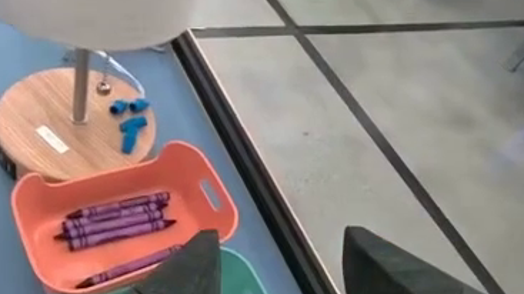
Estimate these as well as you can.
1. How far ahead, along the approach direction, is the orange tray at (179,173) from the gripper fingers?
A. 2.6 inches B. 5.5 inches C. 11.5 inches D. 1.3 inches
C
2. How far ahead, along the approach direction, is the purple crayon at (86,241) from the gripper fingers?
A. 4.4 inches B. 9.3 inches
B
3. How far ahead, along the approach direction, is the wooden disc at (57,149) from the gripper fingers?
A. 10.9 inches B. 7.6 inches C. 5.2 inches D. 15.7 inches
A
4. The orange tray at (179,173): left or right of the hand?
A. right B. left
B
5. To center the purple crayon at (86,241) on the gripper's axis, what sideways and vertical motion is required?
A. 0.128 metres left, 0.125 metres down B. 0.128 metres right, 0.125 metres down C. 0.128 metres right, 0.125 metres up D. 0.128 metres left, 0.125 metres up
A
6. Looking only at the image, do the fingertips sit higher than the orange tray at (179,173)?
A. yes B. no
B
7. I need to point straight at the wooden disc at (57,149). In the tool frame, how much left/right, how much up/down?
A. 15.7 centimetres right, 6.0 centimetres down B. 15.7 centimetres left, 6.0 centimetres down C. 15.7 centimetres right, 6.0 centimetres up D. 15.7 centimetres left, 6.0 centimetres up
B
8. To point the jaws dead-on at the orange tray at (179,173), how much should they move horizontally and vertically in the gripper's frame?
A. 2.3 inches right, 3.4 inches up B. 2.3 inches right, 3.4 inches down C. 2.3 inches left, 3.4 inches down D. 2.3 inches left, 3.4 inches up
C
